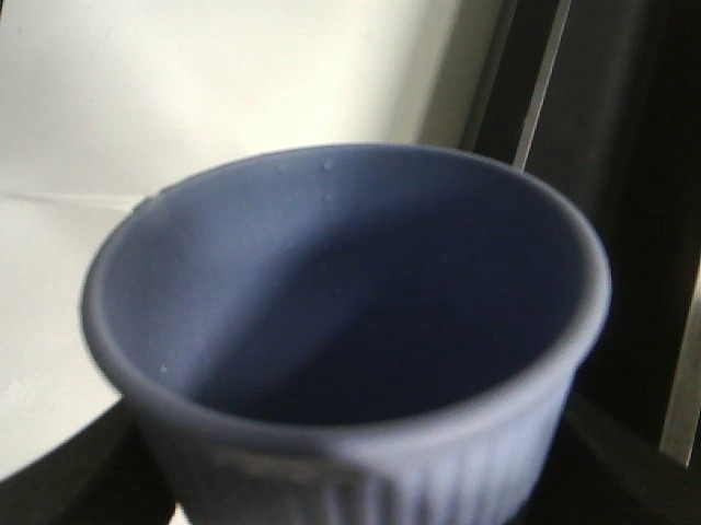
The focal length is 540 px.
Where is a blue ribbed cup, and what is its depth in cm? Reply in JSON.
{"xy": [342, 334], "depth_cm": 14.2}
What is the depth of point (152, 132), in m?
0.324
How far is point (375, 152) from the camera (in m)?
0.119
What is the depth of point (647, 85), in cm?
31.9
